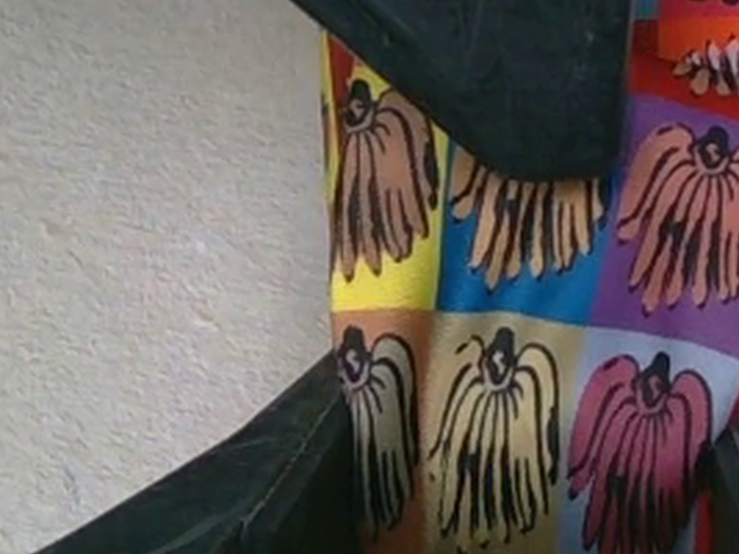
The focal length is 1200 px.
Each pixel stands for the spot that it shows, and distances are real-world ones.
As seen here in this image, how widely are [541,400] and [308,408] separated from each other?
0.074 feet

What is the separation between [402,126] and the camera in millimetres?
123

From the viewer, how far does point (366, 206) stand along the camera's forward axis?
0.410ft

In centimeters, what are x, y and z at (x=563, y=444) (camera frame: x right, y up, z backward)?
(2.0, -1.7, -12.0)

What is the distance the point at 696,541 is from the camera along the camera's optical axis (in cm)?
11.9

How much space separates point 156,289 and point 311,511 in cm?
7.4

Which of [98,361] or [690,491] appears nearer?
[690,491]

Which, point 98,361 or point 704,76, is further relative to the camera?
point 98,361

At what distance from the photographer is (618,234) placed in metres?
0.116

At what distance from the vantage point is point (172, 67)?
0.565 ft

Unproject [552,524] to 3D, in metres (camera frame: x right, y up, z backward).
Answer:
(0.019, -0.025, -0.122)

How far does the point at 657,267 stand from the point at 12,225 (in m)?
0.097

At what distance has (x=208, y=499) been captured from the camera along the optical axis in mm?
99

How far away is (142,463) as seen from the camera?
171 millimetres

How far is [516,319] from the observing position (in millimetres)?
119

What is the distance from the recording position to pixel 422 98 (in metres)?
0.110

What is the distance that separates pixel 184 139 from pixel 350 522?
0.234ft

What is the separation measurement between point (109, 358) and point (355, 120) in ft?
0.206

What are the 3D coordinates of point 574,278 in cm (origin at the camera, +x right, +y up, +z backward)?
(2.0, 0.0, -11.7)

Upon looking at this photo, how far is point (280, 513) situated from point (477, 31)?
44 millimetres
